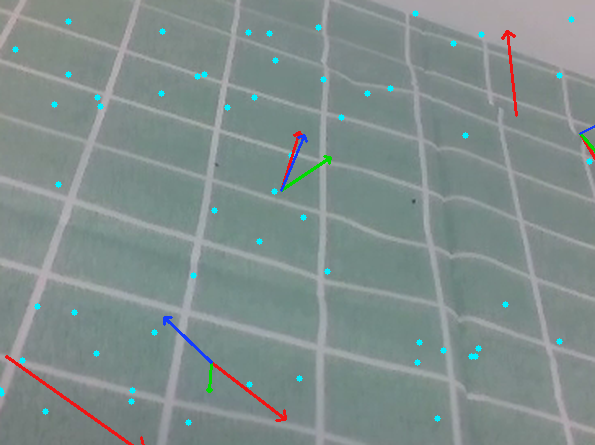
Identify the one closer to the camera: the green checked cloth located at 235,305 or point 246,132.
The green checked cloth located at 235,305.
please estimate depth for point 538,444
Around 389 mm.
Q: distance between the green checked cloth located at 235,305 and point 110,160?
Around 97 mm.
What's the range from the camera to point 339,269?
Around 435 mm.
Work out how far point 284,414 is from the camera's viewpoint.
Around 353 mm.
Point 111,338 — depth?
Around 353 mm.
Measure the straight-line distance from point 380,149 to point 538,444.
Around 200 mm.
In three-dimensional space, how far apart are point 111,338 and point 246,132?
Around 176 mm.
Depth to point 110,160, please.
Around 439 mm.
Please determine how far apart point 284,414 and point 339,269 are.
Around 98 mm.
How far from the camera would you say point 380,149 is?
Around 535 mm.
